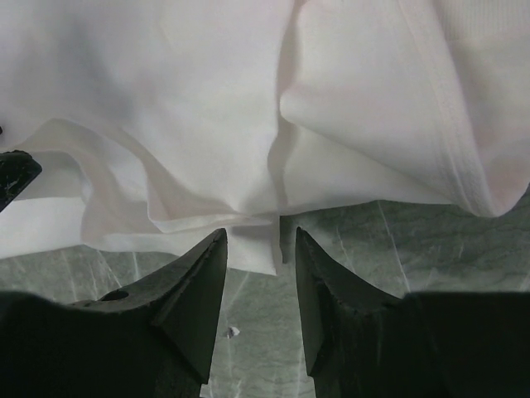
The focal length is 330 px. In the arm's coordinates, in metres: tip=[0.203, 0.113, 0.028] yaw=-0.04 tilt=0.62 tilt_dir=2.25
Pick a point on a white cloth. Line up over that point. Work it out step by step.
White cloth: at (175, 119)
Going straight down, the gripper lands at: (267, 229)
Error right in the picture ≈ -0.049 m
Error up in the picture ≈ 0.048 m
Picture right, in the arm's axes = (cos(yaw), sin(yaw)) = (cos(-0.04), sin(-0.04)) = (0.999, -0.040)
Picture up, in the arm's axes = (-sin(yaw), cos(yaw)) = (0.040, 0.999)
Move = error right × picture right + error up × picture up = -0.049 × (0.999, -0.040) + 0.048 × (0.040, 0.999) = (-0.047, 0.050) m
New position = tip + move = (0.203, 0.113) + (-0.047, 0.050) = (0.156, 0.163) m
Distance to move = √((-0.047)² + 0.050²) = 0.069 m
Lined up before the move (within 0.02 m)? 0.069 ≥ 0.02, so no
